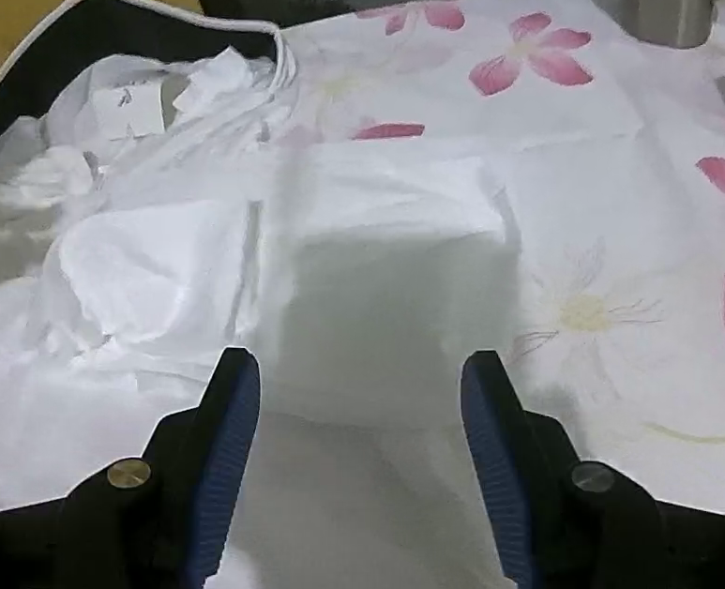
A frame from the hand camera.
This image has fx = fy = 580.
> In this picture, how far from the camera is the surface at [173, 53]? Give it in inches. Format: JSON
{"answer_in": 15.3}
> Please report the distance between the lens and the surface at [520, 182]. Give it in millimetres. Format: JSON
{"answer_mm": 274}
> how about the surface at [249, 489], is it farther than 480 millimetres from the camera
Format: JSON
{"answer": false}
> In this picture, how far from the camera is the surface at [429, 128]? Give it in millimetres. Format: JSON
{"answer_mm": 318}
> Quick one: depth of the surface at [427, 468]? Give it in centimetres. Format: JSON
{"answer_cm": 18.8}
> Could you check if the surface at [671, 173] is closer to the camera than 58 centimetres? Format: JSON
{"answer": true}
